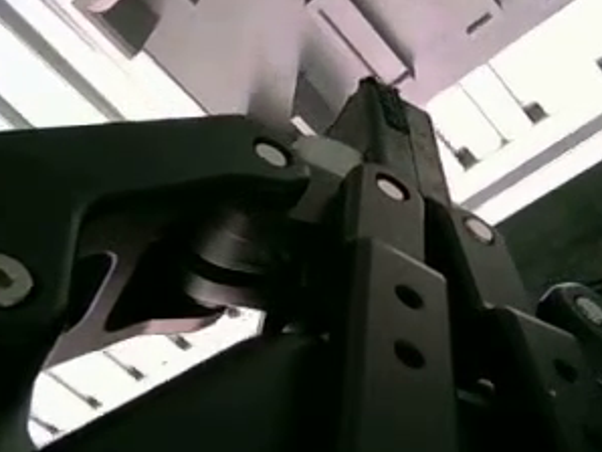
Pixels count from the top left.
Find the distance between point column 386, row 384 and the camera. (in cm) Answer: 8
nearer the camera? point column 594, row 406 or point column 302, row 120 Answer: point column 594, row 406
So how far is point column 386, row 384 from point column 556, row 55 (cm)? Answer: 31
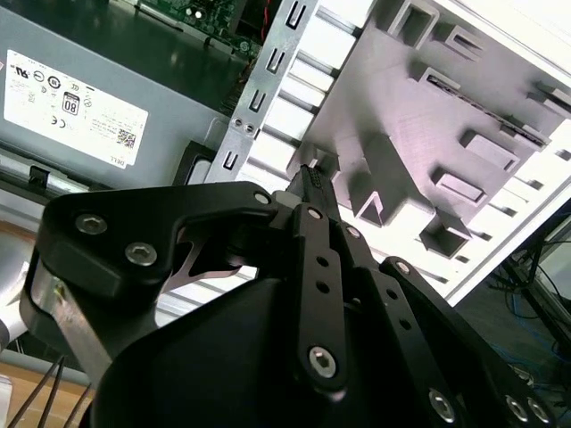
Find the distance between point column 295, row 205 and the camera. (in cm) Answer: 13
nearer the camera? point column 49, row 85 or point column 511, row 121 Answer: point column 49, row 85
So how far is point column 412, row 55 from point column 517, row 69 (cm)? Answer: 10
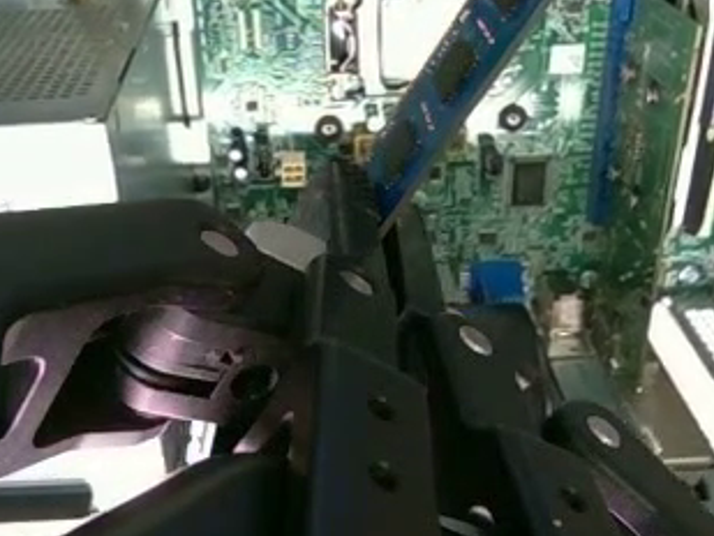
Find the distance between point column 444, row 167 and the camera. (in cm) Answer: 39
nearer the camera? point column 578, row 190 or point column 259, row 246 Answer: point column 259, row 246
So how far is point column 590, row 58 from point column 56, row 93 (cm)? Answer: 22
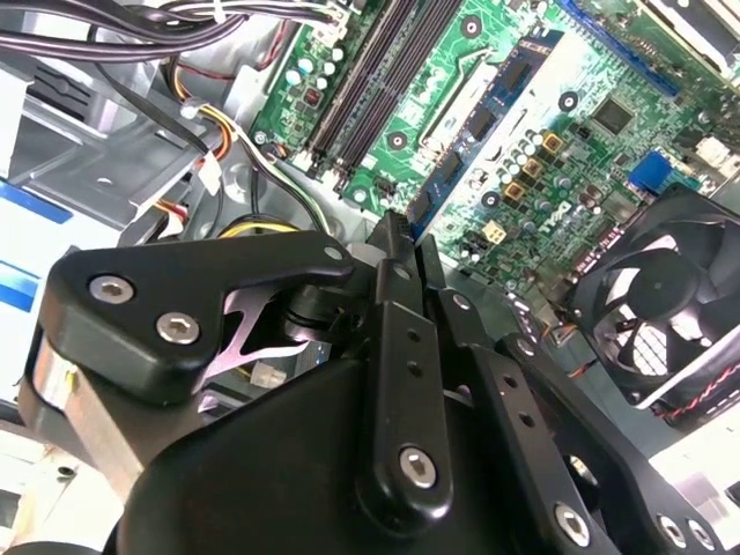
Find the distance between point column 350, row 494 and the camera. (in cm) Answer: 6
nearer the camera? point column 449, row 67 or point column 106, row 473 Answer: point column 106, row 473
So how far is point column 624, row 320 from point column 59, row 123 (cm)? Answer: 28
